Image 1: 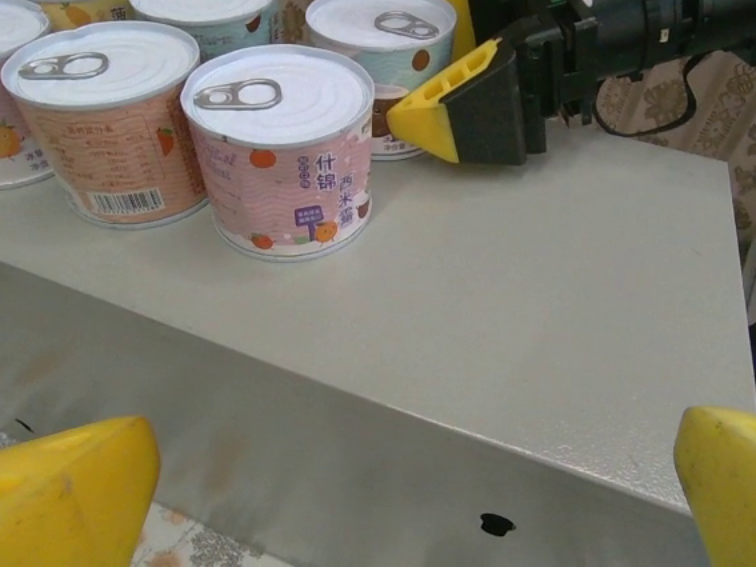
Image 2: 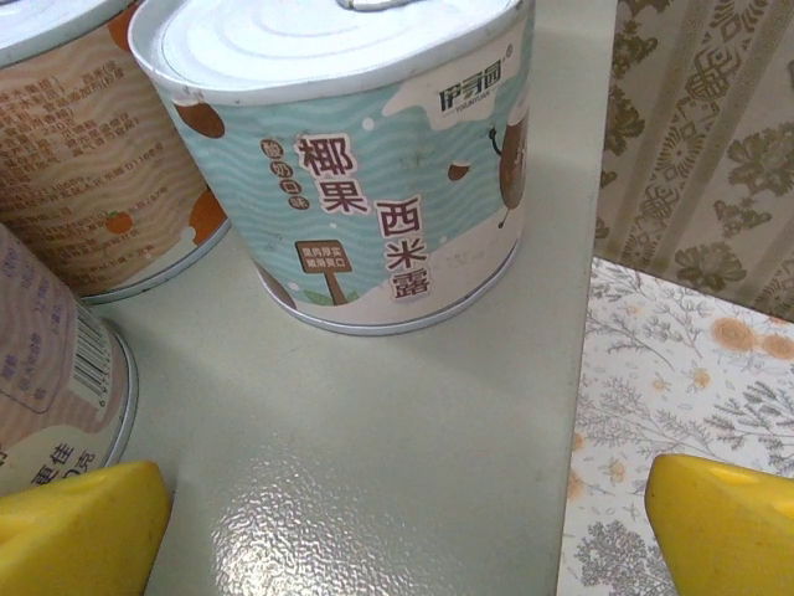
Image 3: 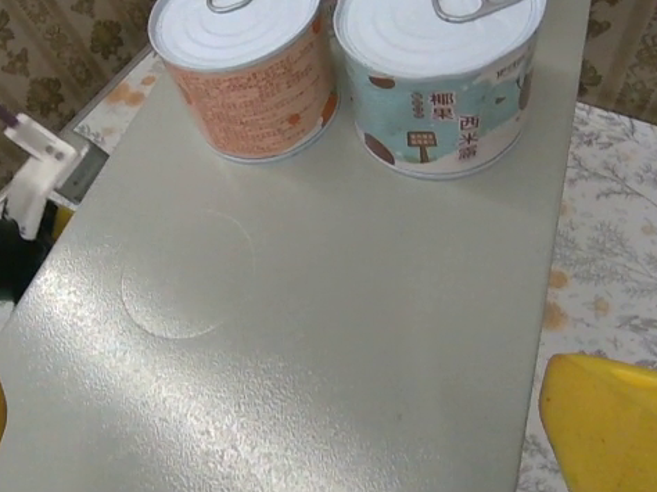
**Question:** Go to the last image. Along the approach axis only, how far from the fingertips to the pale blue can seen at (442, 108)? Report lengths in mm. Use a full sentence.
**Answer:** The pale blue can seen at (442, 108) lies ahead of the gripper tips, along the gripper axis, by 116 millimeters.

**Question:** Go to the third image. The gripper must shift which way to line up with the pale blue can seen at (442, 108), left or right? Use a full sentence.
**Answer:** To line up with the pale blue can seen at (442, 108), the gripper must shift right.

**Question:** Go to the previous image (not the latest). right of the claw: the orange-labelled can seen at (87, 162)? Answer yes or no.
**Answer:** No.

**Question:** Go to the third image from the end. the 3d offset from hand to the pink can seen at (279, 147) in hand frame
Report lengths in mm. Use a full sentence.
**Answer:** The gripper-frame move from the fingertips to the pink can seen at (279, 147) is 47 millimeters left, 24 millimeters up and 110 millimeters forward.

